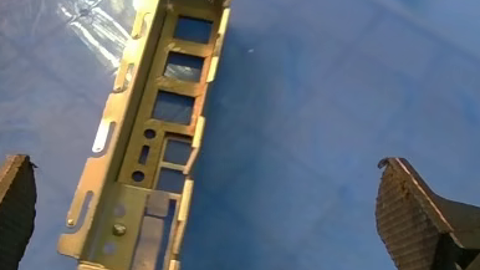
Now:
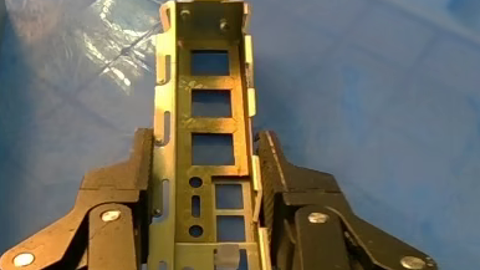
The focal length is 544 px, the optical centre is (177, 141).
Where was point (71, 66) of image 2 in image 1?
[29, 22]
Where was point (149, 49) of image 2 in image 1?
[109, 11]
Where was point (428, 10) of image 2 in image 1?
out of view
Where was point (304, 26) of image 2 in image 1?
out of view
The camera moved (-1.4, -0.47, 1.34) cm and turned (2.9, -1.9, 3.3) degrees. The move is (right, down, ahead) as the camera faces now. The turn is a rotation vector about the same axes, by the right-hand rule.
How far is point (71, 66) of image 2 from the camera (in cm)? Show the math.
In image 1: (29, 22)
Lens distortion: small
With the camera's turn undone = (29, 22) rotated by (-2.9, 1.9, -3.3) degrees = (44, 59)
Disparity in x = 44 - 71 = -27 px
Pixels from centre = 44 - 177 = -133 px
Depth = (focal length * move right - pixels from centre * move ahead) / disparity = (544 * (-1.4) - (-133) * 1.34) / (-27) = (-761.6 - (-178.22)) / (-27) = -583.38 / (-27) = 21.6 cm
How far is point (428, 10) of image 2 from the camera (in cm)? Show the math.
In image 1: out of view, so can't triangulate
Depth by eye ~ 22.7 cm
